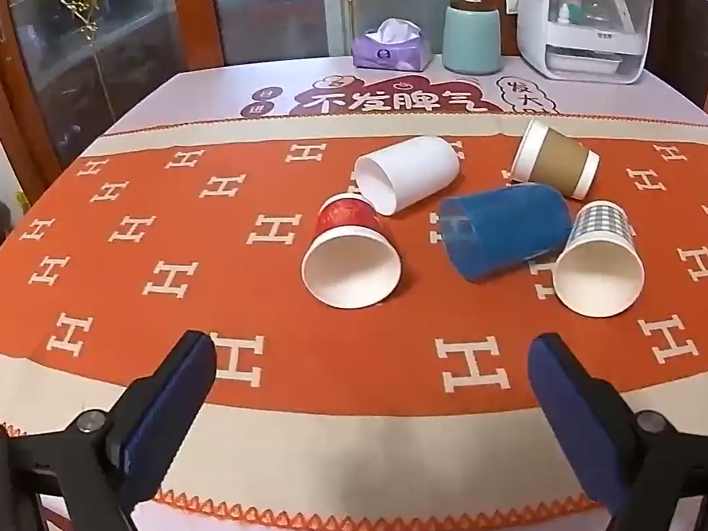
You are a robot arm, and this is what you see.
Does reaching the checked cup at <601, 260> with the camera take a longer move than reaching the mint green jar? No
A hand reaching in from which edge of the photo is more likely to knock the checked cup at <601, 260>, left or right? Right
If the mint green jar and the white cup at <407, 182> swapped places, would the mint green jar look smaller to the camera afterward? No
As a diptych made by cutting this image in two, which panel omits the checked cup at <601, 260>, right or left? Left
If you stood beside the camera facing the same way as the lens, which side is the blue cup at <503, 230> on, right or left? Right
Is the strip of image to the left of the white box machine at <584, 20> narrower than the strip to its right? No
